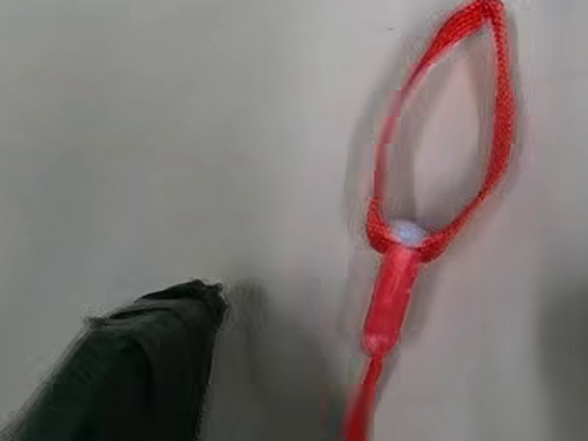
What's the depth to the spot at pixel (495,408) in cm? Tell me briefly. -> The spot at pixel (495,408) sits about 9.4cm away.
Which has more distance from the camera: the spot at pixel (109,354) or the red keychain seen at (416,234)? Tell me briefly. -> The farther one is the red keychain seen at (416,234).
If you measured straight from the spot at pixel (481,24) to the red keychain seen at (416,234) with a ruler, what would you get in cm? Tell me briefly. -> Around 4.3cm, point to point.
Is the spot at pixel (453,182) out past 20cm from the camera? -> No.
Give the depth of the spot at pixel (481,24) relative to the camera. I need it in cm. Tell me briefly. -> Depth: 11.6cm.
I need the actual distance from the spot at pixel (214,261) to the spot at pixel (453,182), not the on-screen one. I need it in cm. Tell me briefly. -> About 4.2cm, straight-line.
distance from camera to the spot at pixel (214,261) in cm? Tell me briefly. -> Close to 11.2cm.
